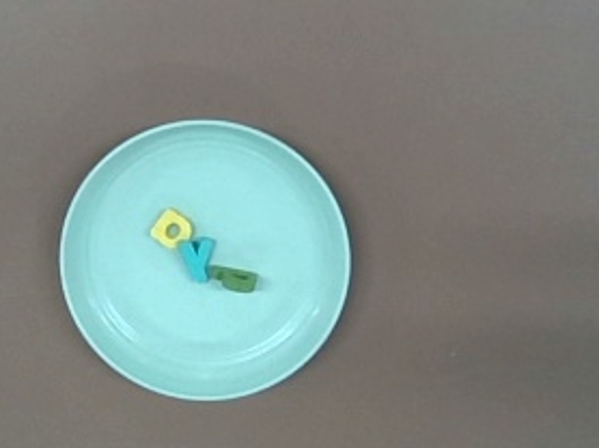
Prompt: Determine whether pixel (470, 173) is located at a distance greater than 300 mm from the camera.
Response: Yes

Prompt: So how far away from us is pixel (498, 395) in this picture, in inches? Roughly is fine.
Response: 25 in or so.

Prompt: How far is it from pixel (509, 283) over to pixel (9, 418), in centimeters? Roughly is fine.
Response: approx 38 cm

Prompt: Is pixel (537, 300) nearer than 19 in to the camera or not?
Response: No

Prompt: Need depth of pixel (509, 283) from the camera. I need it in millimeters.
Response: It's roughly 609 mm from the lens.

